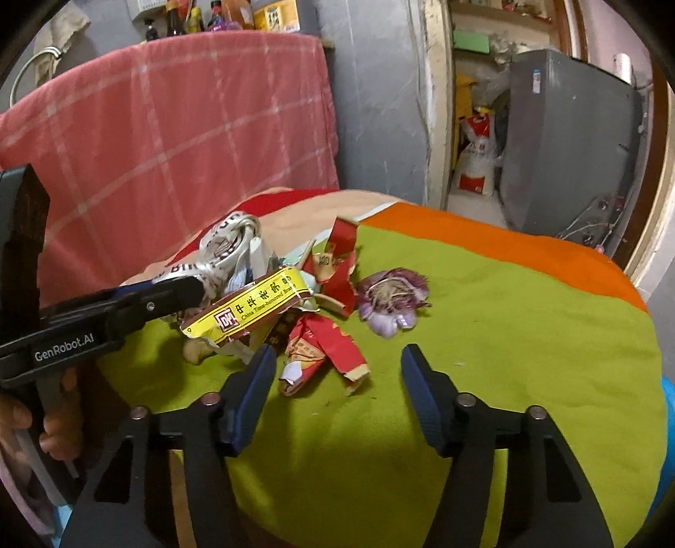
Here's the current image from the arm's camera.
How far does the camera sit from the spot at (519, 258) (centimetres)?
17.3

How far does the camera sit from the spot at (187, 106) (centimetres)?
20.5

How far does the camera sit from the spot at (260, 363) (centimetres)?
9.9

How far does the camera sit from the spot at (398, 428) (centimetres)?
10.9

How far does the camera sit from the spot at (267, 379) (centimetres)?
10.0

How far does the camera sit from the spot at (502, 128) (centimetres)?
100.6

